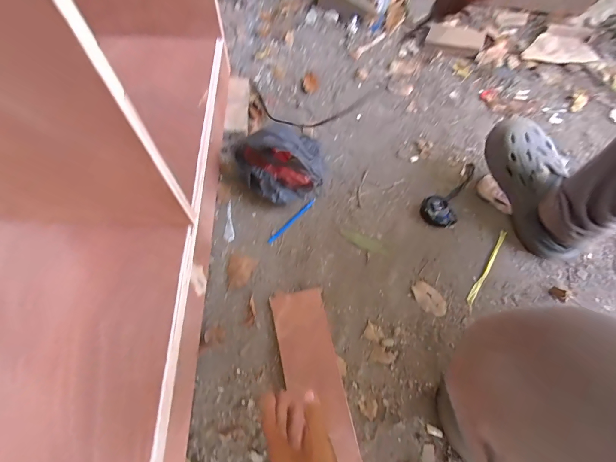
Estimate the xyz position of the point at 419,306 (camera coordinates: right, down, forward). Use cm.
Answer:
(21.3, 14.4, 59.3)

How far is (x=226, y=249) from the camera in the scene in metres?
0.647

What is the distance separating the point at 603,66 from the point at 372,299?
0.933 meters

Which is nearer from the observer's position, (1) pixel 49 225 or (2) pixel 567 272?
(1) pixel 49 225

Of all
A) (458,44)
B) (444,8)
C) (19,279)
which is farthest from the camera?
(458,44)

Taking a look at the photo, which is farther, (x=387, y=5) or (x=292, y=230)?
(x=387, y=5)

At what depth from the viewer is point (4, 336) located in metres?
0.465

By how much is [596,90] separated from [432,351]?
84.4cm

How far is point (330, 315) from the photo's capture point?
0.579 metres

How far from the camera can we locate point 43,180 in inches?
16.56

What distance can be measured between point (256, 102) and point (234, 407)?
726mm

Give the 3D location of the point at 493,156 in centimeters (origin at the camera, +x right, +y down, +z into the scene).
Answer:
(35.6, -14.2, 59.6)

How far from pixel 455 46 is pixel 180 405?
1.129 metres

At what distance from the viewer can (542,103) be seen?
2.666 feet

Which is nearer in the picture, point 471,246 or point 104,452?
point 104,452

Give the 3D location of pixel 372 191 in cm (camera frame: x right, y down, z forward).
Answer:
(15.0, -9.1, 71.8)

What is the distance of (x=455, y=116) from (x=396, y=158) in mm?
223

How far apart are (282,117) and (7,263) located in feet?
2.082

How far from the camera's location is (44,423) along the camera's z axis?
40.5 cm

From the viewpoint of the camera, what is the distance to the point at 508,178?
0.596m

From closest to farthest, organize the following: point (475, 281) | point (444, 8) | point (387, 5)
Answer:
point (444, 8) → point (475, 281) → point (387, 5)

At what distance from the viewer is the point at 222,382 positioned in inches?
21.45

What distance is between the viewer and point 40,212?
0.505 meters
